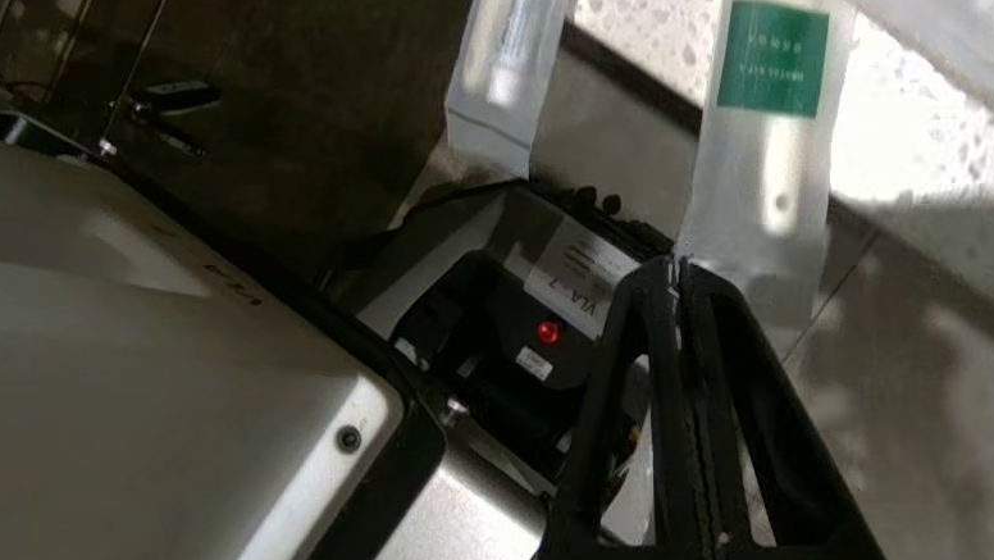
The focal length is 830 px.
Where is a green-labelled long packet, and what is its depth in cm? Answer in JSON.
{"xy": [770, 87], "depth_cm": 22.7}
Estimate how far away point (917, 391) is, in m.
1.060
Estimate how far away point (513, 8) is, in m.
0.244
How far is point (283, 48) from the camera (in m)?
0.828
